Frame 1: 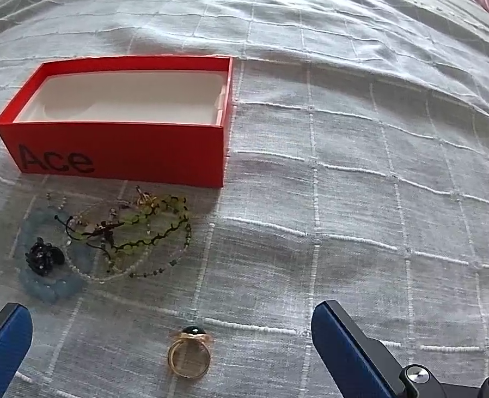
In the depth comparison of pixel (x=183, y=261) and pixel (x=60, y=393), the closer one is pixel (x=60, y=393).
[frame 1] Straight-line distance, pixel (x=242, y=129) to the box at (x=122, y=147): 11 cm.
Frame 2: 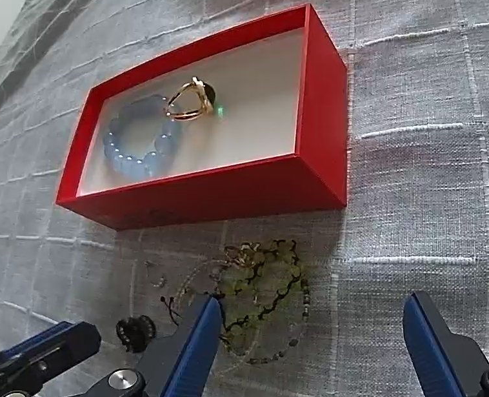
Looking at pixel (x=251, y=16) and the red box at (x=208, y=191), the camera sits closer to the red box at (x=208, y=191).
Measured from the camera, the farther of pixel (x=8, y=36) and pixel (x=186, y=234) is pixel (x=8, y=36).
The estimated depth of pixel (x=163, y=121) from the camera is 23 cm.
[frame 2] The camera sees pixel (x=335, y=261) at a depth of 19 cm.
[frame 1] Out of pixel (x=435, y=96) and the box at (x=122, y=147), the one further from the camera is pixel (x=435, y=96).
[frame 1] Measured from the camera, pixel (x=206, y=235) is 22 cm away.
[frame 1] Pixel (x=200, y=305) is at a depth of 19 cm.
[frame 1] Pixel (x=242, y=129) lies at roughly 29 cm from the camera.
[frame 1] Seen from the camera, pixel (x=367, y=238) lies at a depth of 23 cm.
